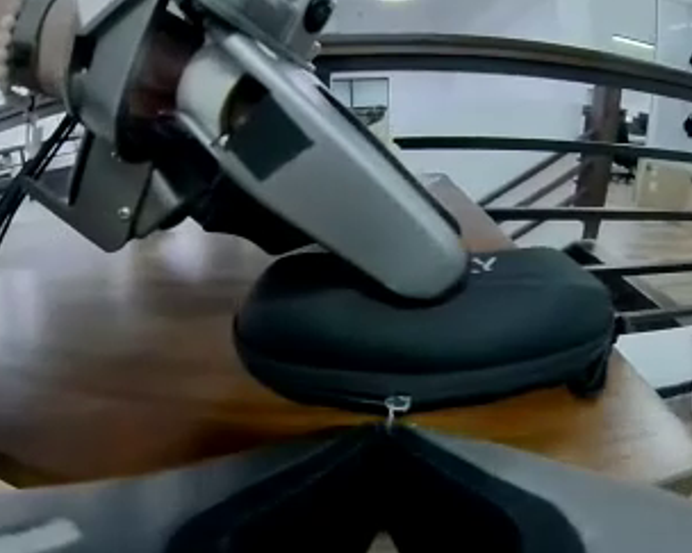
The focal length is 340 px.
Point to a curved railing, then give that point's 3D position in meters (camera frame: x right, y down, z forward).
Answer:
[613,64], at (0.625, -0.505, 0.583)

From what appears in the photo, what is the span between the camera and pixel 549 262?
0.402 ft

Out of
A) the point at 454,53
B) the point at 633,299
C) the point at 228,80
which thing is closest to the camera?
the point at 228,80

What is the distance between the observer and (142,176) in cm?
12.0

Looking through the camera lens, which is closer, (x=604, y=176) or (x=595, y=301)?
(x=595, y=301)

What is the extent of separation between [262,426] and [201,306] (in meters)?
0.115

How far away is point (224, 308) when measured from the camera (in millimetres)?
216

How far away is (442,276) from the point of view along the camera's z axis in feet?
0.329

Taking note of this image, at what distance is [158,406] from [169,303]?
0.098 metres

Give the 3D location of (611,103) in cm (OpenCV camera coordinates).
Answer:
(171.1, -113.2, 168.6)

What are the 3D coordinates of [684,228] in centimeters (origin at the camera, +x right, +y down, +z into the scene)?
(311.9, -41.7, 227.9)

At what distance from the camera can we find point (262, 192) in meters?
0.095

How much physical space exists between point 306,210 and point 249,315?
0.055m

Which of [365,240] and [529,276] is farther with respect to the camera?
[529,276]

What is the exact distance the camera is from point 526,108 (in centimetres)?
226.4

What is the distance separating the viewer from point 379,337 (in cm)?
11.1

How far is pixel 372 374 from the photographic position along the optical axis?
0.373ft

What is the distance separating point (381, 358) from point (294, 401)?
4.6cm
